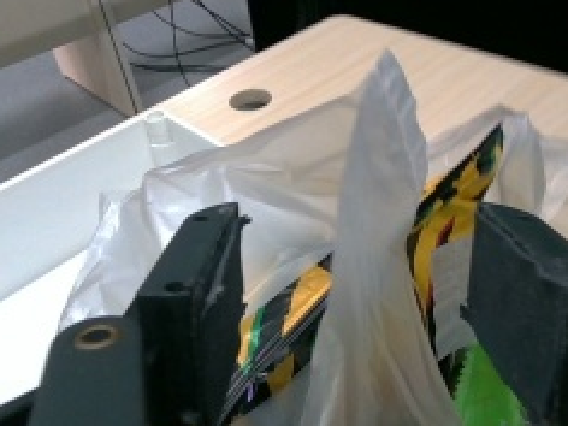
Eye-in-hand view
- pixel [205, 244] vs pixel [92, 398] depth delta: 3.1 centimetres
- Distance (pixel [458, 246], pixel [557, 140]): 37.8 centimetres
- pixel [458, 246] z distance from camera: 17.2 centimetres
